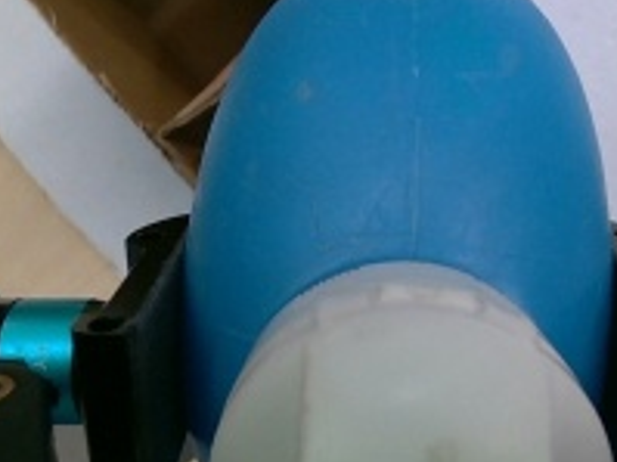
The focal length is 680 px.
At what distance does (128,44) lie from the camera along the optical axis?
0.308 meters

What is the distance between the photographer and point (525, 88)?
0.088m

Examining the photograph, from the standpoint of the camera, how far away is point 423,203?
7.9 cm

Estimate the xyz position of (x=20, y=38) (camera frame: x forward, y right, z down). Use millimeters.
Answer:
(405, -171, -114)

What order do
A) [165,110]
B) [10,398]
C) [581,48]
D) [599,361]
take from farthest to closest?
[581,48] → [165,110] → [599,361] → [10,398]

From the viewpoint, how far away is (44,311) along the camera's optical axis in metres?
0.086

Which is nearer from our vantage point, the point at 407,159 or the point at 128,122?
the point at 407,159

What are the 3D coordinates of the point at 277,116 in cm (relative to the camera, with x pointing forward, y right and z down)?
(8.8, -0.4, -1.5)

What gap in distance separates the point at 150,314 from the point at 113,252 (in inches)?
14.37

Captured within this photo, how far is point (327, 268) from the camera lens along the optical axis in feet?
0.259

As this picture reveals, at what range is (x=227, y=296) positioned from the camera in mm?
86

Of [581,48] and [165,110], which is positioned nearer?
[165,110]

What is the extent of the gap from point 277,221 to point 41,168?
0.379 metres

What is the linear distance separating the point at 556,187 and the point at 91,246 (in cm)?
39.1

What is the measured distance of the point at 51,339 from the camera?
0.083 meters

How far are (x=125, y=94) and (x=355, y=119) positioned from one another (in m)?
0.184

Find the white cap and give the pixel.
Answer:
(417, 451)

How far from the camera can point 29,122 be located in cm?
41.7
